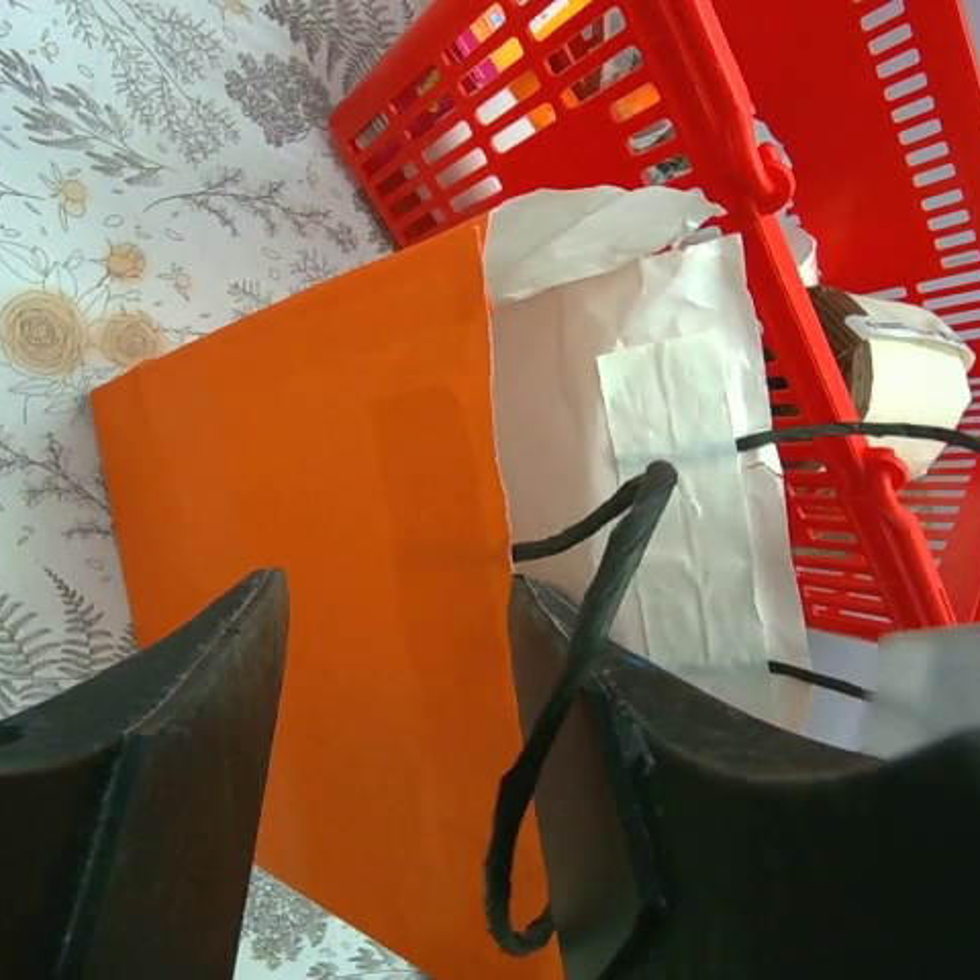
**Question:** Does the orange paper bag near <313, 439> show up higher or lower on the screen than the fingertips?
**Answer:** higher

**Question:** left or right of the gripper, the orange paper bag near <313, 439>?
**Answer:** left

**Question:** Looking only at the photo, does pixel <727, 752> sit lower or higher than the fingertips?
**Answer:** lower

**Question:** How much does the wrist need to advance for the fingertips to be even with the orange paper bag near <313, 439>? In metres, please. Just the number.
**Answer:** 0.078

